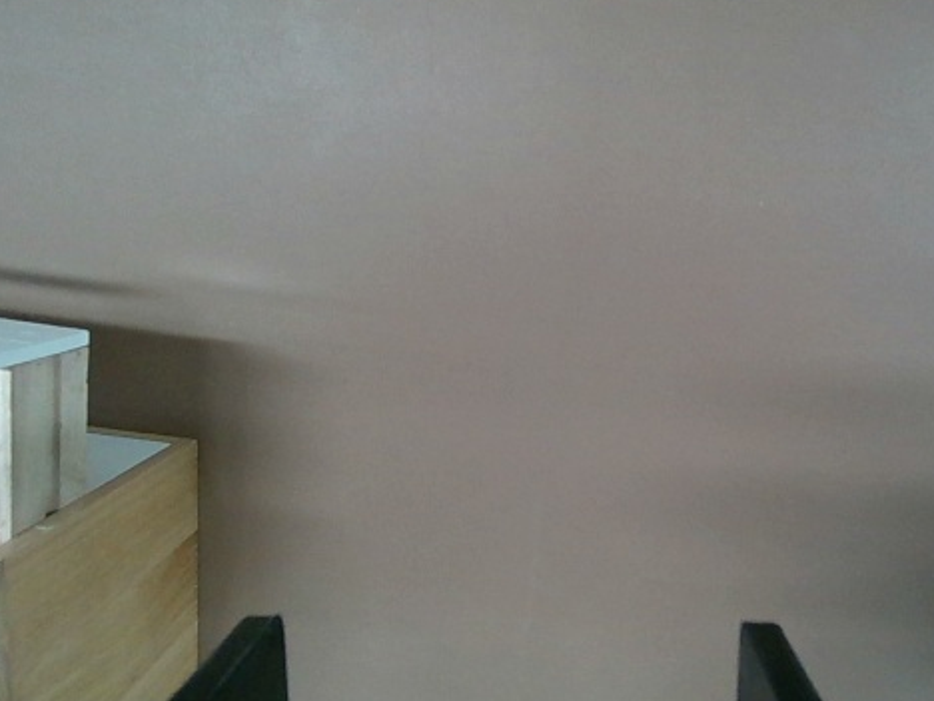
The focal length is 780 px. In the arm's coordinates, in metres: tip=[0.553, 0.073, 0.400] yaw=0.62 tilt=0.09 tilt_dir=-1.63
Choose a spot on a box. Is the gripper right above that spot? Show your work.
Box: pixel (60, 624)
Spot straight below the gripper: (580, 337)
Gap right in the picture ≈ -0.300 m
Gap up in the picture ≈ -0.143 m
Picture right, in the arm's axes = (cos(yaw), sin(yaw)) = (cos(0.62), sin(0.62)) = (0.814, 0.581)
Picture up, in the arm's axes = (-sin(yaw), cos(yaw)) = (-0.581, 0.814)
Move = gap right * picture right + gap up * picture up = -0.300 * (0.814, 0.581) + (-0.143) * (-0.581, 0.814) = (-0.161, -0.291) m
New position = tip + move = (0.553, 0.073) + (-0.161, -0.291) = (0.392, -0.218) m
Length of the move = sqrt((-0.161)^2 + (-0.291)^2) = 0.333 m
Lined up (within 0.02 m)? 0.333 >= 0.02, so no
